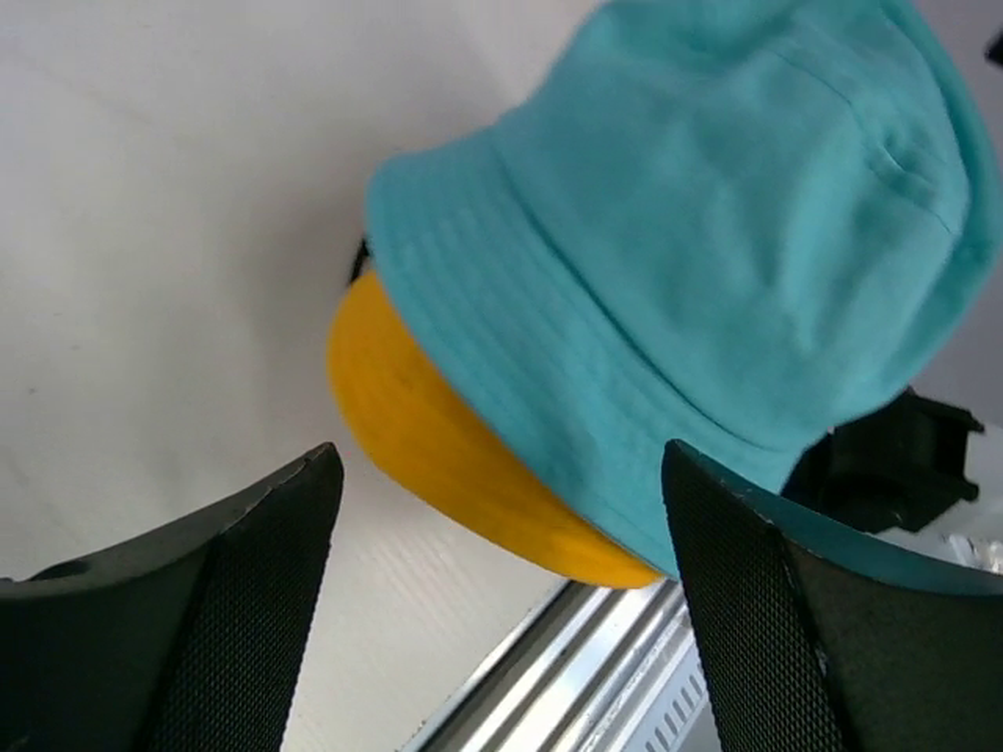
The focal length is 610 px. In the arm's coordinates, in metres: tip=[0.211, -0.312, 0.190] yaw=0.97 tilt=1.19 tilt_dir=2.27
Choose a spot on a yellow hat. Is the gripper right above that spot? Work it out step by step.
Yellow hat: at (455, 455)
Where the gripper would land: (419, 467)
Error right in the picture ~ 0.008 m
Error up in the picture ~ 0.003 m
Picture right, in the arm's axes = (cos(yaw), sin(yaw)) = (cos(0.97), sin(0.97)) = (0.565, 0.825)
Picture up, in the arm's axes = (-sin(yaw), cos(yaw)) = (-0.825, 0.565)
Move = error right * picture right + error up * picture up = 0.008 * (0.565, 0.825) + 0.003 * (-0.825, 0.565) = (0.002, 0.008) m
Goal = tip + move = (0.211, -0.312) + (0.002, 0.008) = (0.213, -0.304) m
Length of the move = sqrt(0.002**2 + 0.008**2) = 0.008 m
Lined up (within 0.02 m)? 0.008 < 0.02, so yes
